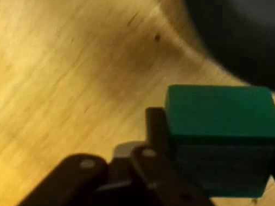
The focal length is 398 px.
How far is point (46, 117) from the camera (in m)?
0.369
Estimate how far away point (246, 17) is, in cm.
34.9
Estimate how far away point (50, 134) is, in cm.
37.3
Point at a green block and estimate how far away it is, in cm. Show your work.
Location: (225, 110)
Endpoints: (222, 197), (226, 86)
Apparent size = √((226 − 222)² + (197 − 86)²) = 111 px
Real size ≈ 4.4 cm
Depth = focal length × real size ÷ apparent size = 398 × 4.4 ÷ 111 = 15.8 cm
